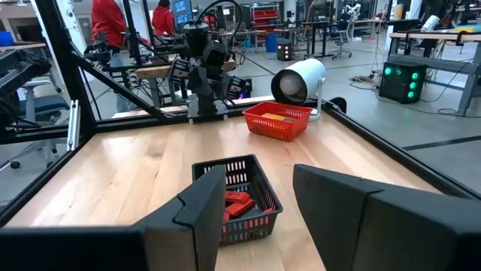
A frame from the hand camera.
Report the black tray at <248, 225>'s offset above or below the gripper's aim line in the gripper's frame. 16.1 cm down
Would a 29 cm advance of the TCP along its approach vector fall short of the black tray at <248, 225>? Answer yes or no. no
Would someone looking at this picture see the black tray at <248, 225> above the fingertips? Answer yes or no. no
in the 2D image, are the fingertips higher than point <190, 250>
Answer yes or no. yes
